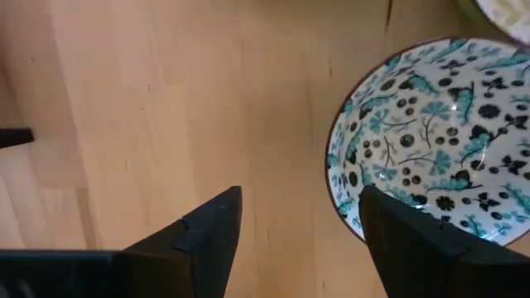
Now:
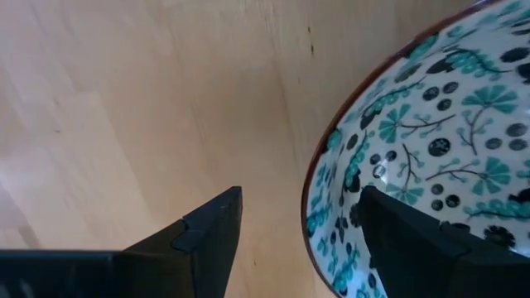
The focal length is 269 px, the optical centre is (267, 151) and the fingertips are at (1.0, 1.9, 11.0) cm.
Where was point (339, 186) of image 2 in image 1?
[343, 156]
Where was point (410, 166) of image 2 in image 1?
[388, 153]
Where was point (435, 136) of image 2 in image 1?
[404, 133]
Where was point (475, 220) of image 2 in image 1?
[431, 193]
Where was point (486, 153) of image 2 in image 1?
[436, 147]
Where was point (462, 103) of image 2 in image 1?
[420, 112]
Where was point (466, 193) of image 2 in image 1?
[424, 174]
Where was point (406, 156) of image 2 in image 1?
[386, 145]
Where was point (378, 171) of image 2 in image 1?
[368, 153]
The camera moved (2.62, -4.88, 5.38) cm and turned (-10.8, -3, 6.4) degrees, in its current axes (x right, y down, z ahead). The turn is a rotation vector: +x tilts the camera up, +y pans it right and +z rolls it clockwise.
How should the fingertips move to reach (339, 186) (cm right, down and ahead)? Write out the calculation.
In image 1: (343, 156)
Lens distortion: small
Corrected for the turn = (343, 156) rotated by (10.8, 3, -6.4) degrees = (357, 95)
Disparity in y = 95 - 186 = -91 px
Pixels from centre = 95 - 151 = -56 px
Depth = (focal length * move down - pixels from centre * move ahead) / disparity = (269 * (-4.88) - (-56) * 5.38) / (-91) = (-1312.72 - (-301.28)) / (-91) = -1011.44 / (-91) = 11.1 cm
Right of the camera = (x - centre x) * depth / focal length = (339 - 267) * 11.1 / 269 = 3.0 cm
Down from the camera = (y - centre y) * depth / focal length = (186 - 151) * 11.1 / 269 = 1.4 cm
From the fingertips = (right, down, depth) - fingertips = (3.0, 1.4, 11.1) - (1.0, 1.9, 11.0) = (2.0, -0.5, 0.1) cm
If I closed now, would that point be between the fingertips? yes
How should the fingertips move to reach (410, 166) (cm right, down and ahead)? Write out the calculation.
In image 1: (388, 153)
Lens distortion: small
Corrected for the turn = (388, 153) rotated by (10.8, 3, -6.4) degrees = (405, 86)
Disparity in y = 86 - 166 = -80 px
Pixels from centre = 86 - 151 = -65 px
Depth = (focal length * move down - pixels from centre * move ahead) / disparity = (269 * (-4.88) - (-65) * 5.38) / (-80) = (-1312.72 - (-349.7)) / (-80) = -963.02 / (-80) = 12.0 cm
Right of the camera = (x - centre x) * depth / focal length = (410 - 267) * 12.0 / 269 = 6.4 cm
Down from the camera = (y - centre y) * depth / focal length = (166 - 151) * 12.0 / 269 = 0.7 cm
From the fingertips = (right, down, depth) - fingertips = (6.4, 0.7, 12.0) - (1.0, 1.9, 11.0) = (5.4, -1.2, 1.0) cm
If I closed now, would that point be between the fingertips? no
